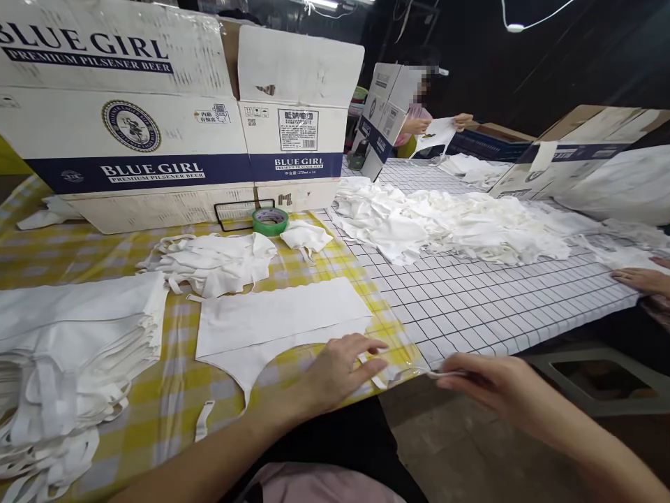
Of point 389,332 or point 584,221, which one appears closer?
point 389,332

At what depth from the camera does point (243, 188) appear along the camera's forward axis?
52.3 centimetres

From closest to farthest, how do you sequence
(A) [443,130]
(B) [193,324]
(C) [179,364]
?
1. (C) [179,364]
2. (B) [193,324]
3. (A) [443,130]

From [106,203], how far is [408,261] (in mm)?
723

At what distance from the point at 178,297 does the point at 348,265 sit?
1.222 ft

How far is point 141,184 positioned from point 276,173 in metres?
0.283

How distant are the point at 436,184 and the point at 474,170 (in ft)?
1.040

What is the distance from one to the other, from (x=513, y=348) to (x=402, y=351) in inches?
10.32

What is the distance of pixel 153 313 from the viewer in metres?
0.329

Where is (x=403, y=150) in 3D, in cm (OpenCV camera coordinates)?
(65.8, -131.3, 215.2)

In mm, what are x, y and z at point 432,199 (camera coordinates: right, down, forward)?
(325, -233, 757)

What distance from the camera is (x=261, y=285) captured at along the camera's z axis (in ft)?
1.533

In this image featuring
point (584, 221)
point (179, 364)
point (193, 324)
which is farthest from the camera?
point (584, 221)

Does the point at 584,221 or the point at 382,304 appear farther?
the point at 584,221

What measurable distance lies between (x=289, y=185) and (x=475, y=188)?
1051mm

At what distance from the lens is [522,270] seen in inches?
27.89

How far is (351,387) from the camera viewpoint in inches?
10.26

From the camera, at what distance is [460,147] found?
1.990m

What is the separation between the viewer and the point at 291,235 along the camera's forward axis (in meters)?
0.562

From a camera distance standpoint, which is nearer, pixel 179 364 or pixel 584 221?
pixel 179 364

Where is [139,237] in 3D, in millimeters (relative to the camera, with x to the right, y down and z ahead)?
(-473, -45, 504)

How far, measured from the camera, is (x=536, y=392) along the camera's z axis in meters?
0.214

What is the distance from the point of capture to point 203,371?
0.334 meters
